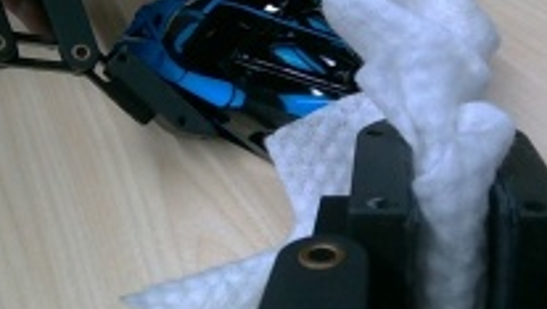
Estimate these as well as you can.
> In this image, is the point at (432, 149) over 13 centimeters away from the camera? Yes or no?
No
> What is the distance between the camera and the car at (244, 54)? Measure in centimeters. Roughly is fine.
20 centimeters
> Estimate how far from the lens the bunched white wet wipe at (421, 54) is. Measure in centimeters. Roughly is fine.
9 centimeters
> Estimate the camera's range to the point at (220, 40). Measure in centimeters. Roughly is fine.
20 centimeters
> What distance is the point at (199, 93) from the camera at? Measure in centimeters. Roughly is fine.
20 centimeters
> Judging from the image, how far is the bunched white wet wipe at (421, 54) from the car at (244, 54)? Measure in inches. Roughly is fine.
5 inches
